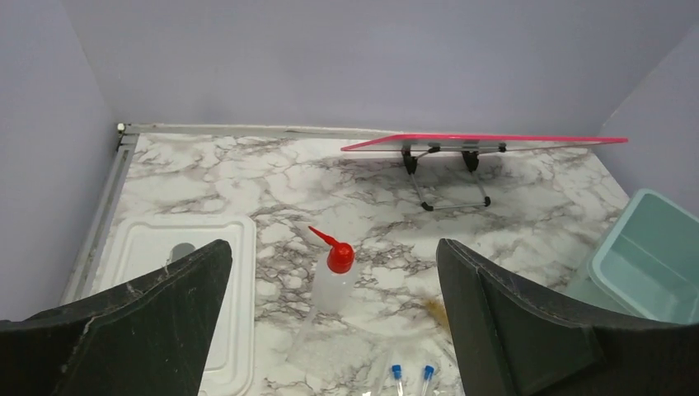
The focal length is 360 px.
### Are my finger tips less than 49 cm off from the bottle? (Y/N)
Y

